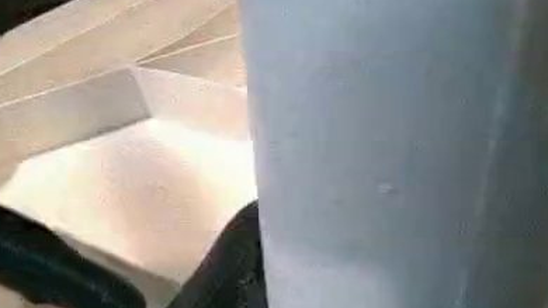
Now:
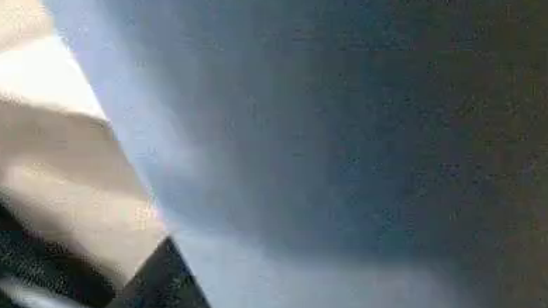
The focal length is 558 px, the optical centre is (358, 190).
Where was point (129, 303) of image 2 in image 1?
on the gripper
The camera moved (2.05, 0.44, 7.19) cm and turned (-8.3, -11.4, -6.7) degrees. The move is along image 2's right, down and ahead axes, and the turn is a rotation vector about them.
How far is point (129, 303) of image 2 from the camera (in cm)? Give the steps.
In image 1: it moves with the camera, so can't triangulate
Depth ~ 7.0 cm
